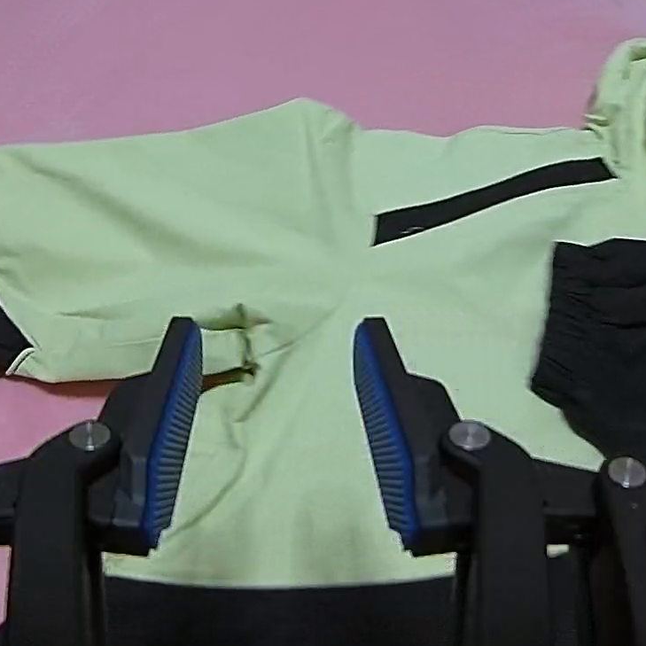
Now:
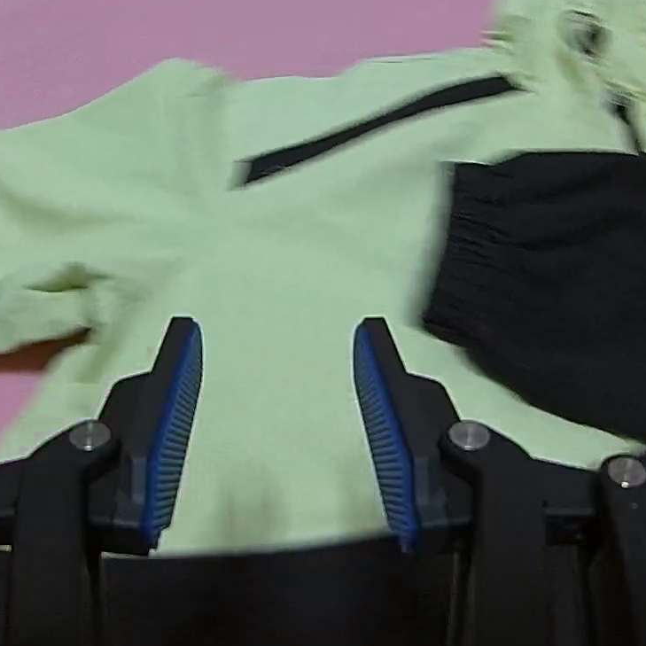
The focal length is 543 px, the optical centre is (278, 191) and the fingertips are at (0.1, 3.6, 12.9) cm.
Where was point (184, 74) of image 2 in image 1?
[318, 117]
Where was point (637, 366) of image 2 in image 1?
out of view
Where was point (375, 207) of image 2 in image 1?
[494, 277]
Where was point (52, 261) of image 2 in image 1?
[206, 300]
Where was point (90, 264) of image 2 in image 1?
[249, 305]
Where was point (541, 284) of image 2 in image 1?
[625, 359]
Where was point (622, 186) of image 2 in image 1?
out of view
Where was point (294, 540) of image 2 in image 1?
[382, 577]
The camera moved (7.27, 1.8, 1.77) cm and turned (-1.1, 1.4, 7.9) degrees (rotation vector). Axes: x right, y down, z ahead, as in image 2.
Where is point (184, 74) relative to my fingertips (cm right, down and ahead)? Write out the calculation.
Same point in image 1: (318, 117)
Lens distortion: small
Corrected for the turn = (318, 117) rotated by (1.1, -1.4, -7.9) degrees = (294, 103)
Disparity in x = 294 - 184 = 110 px
Pixels from centre = 294 - 278 = 16 px
Depth = (focal length * move right - pixels from centre * move ahead) / disparity = (543 * 7.27 - 16 * 1.77) / 110 = (3947.61 - 28.32) / 110 = 3919.29 / 110 = 35.6 cm
Right of the camera: about -6.3 cm
Down from the camera: about -7.9 cm
Offset = (right, down, depth) - fingertips = (-6.3, -7.9, 35.6) - (0.1, 3.6, 12.9) = (-6.4, -11.5, 22.7) cm
Is that point where the fingertips would close? no
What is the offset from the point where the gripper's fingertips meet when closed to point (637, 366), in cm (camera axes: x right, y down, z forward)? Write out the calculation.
Same point in image 1: out of view, so can't triangulate
Estimated depth: about 19.8 cm
Right of the camera: about 16.3 cm
Down from the camera: about 7.9 cm
Offset = (right, down, depth) - fingertips = (16.3, 7.9, 19.8) - (0.1, 3.6, 12.9) = (16.2, 4.3, 6.9) cm
Is that point where the fingertips would close? no
